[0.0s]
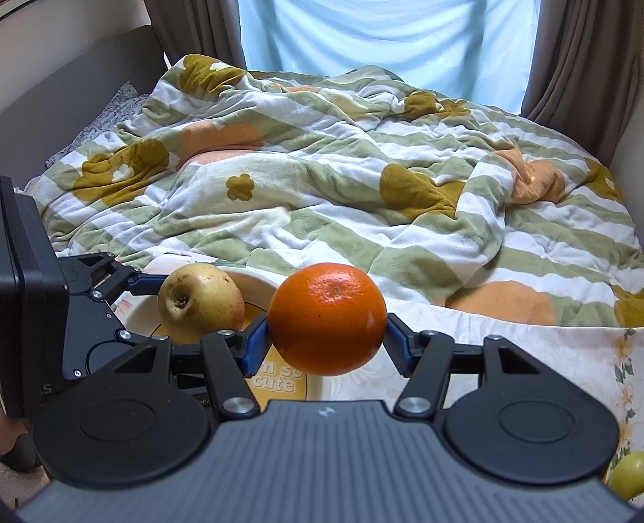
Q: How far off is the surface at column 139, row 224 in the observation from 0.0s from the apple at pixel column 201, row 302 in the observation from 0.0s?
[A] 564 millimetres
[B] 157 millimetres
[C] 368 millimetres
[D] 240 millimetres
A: [A]
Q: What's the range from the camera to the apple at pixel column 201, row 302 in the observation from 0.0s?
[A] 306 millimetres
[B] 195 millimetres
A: [B]
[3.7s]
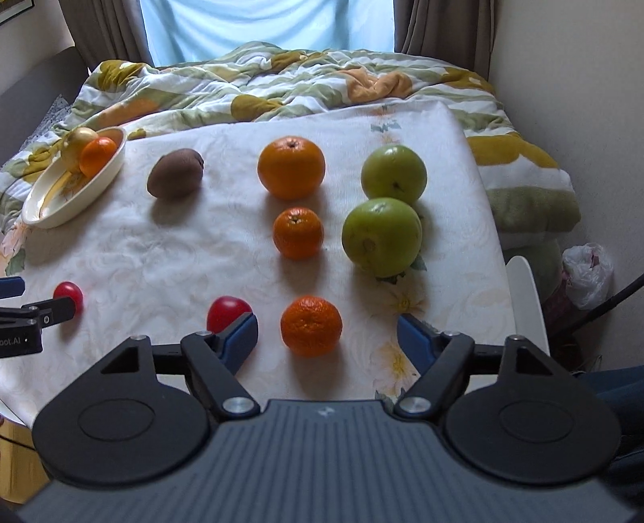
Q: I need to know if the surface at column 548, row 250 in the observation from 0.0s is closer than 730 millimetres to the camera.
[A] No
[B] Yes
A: [B]
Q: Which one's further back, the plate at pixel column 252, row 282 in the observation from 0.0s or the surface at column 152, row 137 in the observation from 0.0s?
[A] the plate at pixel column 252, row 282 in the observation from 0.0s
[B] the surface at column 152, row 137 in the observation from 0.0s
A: [B]
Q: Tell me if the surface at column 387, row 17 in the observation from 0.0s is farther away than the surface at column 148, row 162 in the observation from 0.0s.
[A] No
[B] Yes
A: [B]
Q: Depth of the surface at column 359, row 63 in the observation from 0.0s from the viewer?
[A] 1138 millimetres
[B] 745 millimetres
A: [A]
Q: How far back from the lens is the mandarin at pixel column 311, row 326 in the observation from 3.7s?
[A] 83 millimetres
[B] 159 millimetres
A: [B]
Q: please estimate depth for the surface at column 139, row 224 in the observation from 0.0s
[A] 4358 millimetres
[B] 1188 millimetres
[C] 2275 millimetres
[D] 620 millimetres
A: [D]
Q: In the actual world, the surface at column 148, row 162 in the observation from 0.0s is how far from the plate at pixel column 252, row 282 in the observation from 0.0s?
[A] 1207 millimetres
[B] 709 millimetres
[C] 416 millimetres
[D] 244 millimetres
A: [B]
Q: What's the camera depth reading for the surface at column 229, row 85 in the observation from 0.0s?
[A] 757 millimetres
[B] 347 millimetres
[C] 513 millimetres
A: [A]
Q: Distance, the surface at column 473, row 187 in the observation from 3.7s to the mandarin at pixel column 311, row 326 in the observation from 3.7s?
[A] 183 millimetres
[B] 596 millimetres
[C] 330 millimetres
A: [A]
